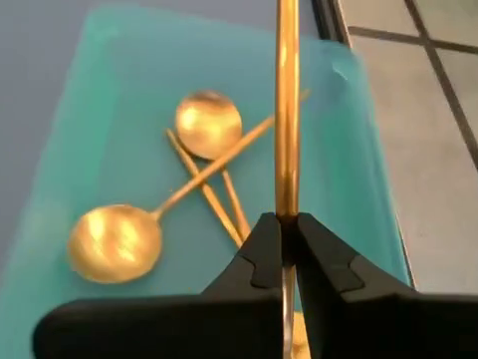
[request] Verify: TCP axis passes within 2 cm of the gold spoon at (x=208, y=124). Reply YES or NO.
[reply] NO
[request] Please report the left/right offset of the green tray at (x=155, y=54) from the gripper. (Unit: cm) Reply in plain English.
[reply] The left-right offset of the green tray at (x=155, y=54) with respect to the end effector is 8.0 cm to the left.
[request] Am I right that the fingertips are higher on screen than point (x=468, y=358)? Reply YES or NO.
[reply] YES.
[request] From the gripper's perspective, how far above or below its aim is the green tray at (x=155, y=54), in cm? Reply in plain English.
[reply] Measured in the wrist cam image, the green tray at (x=155, y=54)'s vertical distance from the end effector's aim line is 5.9 cm up.
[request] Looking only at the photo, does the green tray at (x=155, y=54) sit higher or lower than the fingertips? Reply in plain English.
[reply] In the photo, the green tray at (x=155, y=54) appears higher than the fingertips.
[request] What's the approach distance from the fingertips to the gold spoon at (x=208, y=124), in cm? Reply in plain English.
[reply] The gold spoon at (x=208, y=124) lies ahead of the gripper tips, along the gripper axis, by 13.7 cm.
